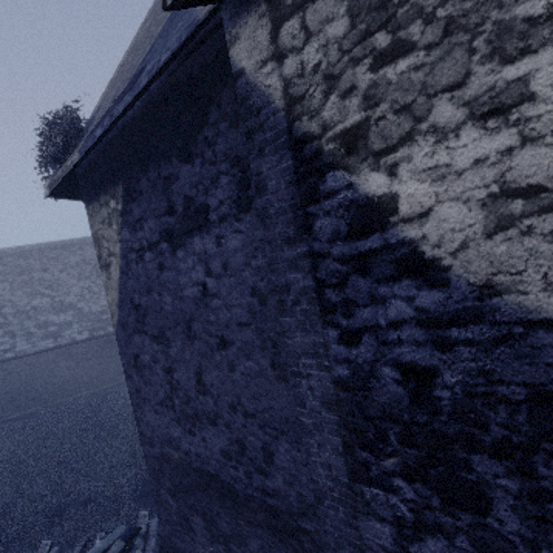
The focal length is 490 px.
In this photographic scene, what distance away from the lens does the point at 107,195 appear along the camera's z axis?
25.3ft

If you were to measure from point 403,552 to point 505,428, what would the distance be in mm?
1219

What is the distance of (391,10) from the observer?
246cm

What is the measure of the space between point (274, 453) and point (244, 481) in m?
0.96

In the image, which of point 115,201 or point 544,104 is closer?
point 544,104

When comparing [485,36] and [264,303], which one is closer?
[485,36]

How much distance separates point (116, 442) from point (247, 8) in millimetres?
15013

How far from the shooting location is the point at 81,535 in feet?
30.7

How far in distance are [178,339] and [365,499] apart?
13.1 ft

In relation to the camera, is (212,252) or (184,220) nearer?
(212,252)

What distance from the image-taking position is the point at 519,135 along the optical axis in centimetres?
208

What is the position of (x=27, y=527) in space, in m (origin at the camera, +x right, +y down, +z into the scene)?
(-5.83, 5.87, 10.58)

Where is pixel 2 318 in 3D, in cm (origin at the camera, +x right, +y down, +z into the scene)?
(-1504, 239, 2594)

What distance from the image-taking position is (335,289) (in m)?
3.05

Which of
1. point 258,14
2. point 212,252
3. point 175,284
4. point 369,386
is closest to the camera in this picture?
point 369,386

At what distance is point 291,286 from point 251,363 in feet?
6.94

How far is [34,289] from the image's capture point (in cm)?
2829

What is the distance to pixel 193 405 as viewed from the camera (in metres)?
6.60

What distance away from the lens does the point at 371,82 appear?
2608mm

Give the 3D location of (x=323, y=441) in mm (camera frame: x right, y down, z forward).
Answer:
(324, 1168, 3394)

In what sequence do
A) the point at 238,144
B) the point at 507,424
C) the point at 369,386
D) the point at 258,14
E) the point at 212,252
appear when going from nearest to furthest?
the point at 507,424 < the point at 369,386 < the point at 258,14 < the point at 238,144 < the point at 212,252

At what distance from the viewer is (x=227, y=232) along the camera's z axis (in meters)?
5.12

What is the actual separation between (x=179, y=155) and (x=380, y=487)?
4.11 metres
